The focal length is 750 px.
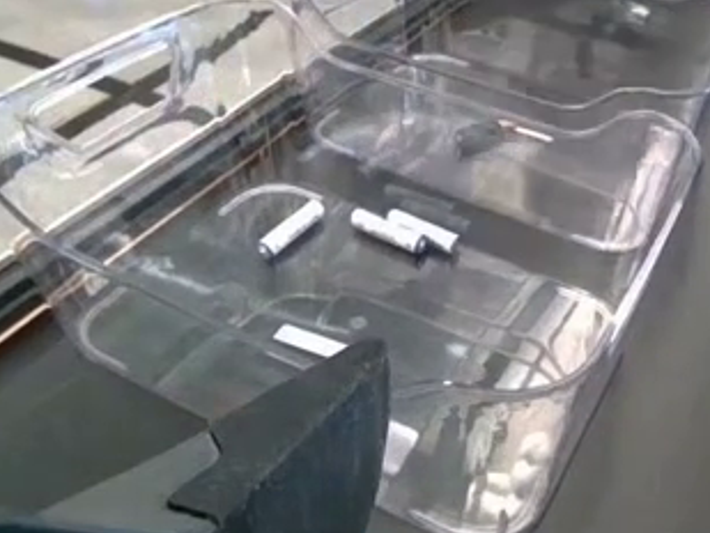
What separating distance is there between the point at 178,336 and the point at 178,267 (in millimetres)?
45

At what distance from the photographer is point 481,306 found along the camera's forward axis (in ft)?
1.150

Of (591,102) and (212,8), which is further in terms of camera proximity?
(591,102)

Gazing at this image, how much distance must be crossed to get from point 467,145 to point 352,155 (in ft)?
0.226

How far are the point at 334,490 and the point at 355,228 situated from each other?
12.43 inches

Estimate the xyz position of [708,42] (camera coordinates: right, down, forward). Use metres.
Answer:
(0.218, -0.140, 0.427)

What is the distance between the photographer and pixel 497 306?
350 millimetres

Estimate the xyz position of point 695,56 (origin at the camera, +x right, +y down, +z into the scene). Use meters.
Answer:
(0.214, -0.134, 0.437)

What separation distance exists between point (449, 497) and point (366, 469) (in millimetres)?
197

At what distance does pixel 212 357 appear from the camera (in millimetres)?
343

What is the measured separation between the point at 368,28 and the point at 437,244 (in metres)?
0.233

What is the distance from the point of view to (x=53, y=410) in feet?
1.091

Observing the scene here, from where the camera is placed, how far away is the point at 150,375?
1.115 ft

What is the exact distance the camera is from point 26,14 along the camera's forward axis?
2522 millimetres

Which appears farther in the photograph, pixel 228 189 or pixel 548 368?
pixel 228 189

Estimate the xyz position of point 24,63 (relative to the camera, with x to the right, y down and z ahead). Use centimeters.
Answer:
(-90.7, -57.4, 230.8)

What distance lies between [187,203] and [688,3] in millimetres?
316

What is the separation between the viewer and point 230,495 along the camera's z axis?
2.59 inches

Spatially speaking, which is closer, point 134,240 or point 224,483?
point 224,483

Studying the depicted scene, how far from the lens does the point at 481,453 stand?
293 mm

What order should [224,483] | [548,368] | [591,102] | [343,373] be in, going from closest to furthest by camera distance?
1. [224,483]
2. [343,373]
3. [548,368]
4. [591,102]

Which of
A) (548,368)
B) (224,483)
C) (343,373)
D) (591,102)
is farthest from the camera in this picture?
(591,102)

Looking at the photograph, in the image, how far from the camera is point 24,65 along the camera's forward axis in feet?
7.529
